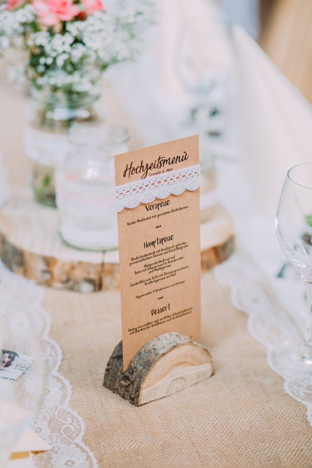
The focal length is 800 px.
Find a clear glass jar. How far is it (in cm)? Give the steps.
Location: (90, 186)
Edges: (84, 249), (95, 124)
Apparent size = sqrt((95 - 84)^2 + (249 - 124)^2) = 125 px
Actual size ≈ 13.0 cm
Distance from the camera = focal length * actual size / apparent size = 800 * 13.0 / 125 = 83.2 cm
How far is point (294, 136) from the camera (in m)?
0.941
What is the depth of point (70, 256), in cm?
81.3
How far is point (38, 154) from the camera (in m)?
0.919
